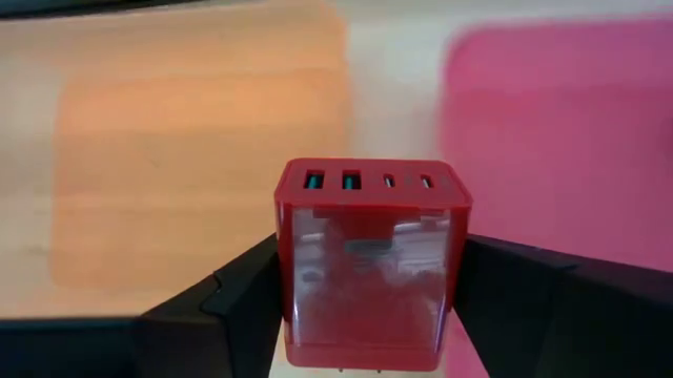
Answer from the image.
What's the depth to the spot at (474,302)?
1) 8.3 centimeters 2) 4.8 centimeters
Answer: 1
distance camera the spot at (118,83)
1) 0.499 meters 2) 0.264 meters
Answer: 2
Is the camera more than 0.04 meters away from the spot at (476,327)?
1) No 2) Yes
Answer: 2
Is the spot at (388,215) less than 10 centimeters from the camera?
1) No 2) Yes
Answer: 2
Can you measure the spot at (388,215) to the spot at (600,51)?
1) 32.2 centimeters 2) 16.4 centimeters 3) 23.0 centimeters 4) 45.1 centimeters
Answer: 3
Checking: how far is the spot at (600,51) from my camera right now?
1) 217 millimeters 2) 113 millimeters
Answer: 1
